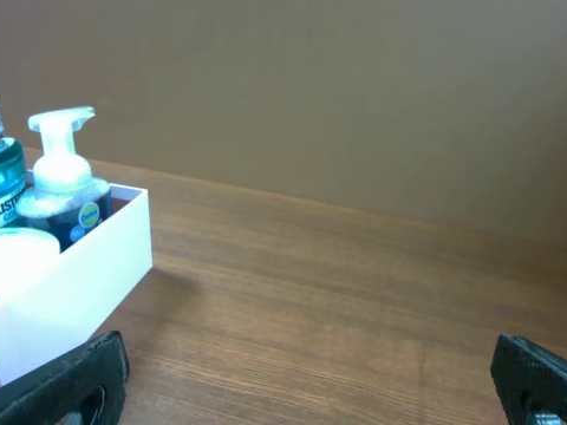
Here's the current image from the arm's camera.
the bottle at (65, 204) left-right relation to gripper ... Left
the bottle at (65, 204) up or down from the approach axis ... Down
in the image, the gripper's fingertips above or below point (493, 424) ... Above
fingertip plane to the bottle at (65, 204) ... 0.21 m
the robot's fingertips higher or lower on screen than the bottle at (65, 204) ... Lower
